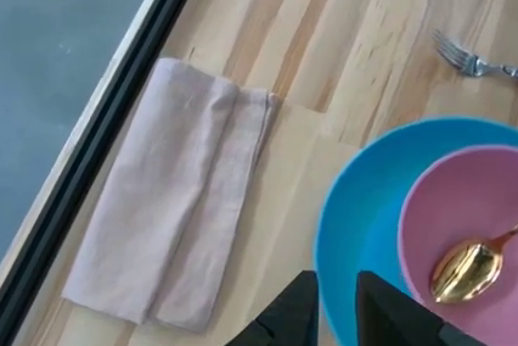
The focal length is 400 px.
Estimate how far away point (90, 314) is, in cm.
34.7
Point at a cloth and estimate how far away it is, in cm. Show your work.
Location: (153, 251)
Endpoints: (130, 321), (215, 78)
Size in pixels = √((215 − 130)² + (321 − 78)²) = 257 px
Actual size ≈ 23.4 cm
Depth = focal length × actual size ÷ size in pixels = 400 × 23.4 ÷ 257 = 36.4 cm
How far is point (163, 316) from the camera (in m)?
0.334
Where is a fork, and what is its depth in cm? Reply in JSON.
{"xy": [472, 66], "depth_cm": 40.0}
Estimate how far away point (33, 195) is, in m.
1.257
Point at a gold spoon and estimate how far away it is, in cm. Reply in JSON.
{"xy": [467, 269], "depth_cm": 31.5}
